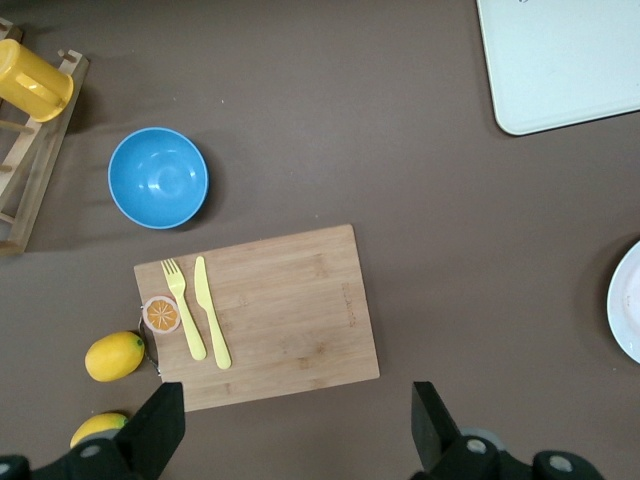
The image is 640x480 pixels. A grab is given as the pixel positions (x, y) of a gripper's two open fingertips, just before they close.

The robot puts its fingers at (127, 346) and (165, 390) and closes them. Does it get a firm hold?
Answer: No

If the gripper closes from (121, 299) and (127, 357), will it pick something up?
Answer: No

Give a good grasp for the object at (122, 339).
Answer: [[100, 330], [136, 376]]

